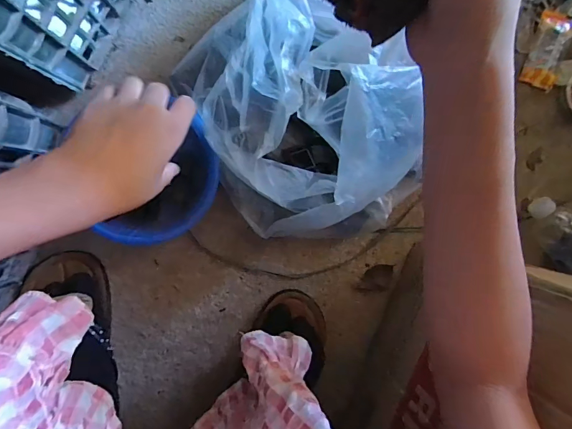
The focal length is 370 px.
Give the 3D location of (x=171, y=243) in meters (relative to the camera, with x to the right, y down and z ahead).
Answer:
(-0.147, 0.037, 0.484)

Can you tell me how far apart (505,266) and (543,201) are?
35.0cm

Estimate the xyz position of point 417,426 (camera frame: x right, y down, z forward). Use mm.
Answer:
(128, 206, 365)

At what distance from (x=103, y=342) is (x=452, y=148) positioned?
0.430 metres

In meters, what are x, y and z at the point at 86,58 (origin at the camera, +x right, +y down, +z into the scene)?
(-0.230, -0.181, 0.426)

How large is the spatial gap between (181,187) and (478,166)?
1.174 ft

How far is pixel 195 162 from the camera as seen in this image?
1.524 feet

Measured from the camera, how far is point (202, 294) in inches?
19.41

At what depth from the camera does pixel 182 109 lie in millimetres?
288

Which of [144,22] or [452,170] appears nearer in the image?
[452,170]

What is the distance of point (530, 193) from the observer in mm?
539

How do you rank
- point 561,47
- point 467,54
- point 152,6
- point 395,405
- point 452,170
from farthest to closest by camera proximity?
point 561,47 > point 152,6 > point 395,405 > point 452,170 > point 467,54

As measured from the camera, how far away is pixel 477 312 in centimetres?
23.4

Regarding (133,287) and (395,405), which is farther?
(133,287)

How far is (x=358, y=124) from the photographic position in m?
0.336

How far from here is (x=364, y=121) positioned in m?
0.332

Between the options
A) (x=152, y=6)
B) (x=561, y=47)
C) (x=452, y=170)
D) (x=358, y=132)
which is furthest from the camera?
(x=561, y=47)

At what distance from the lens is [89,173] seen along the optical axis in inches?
8.93

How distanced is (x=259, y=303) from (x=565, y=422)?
0.341m

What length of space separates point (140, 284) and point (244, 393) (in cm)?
20.2

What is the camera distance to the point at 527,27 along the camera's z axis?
51.9 centimetres

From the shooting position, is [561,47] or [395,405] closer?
[395,405]

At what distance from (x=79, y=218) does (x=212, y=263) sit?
0.902 ft
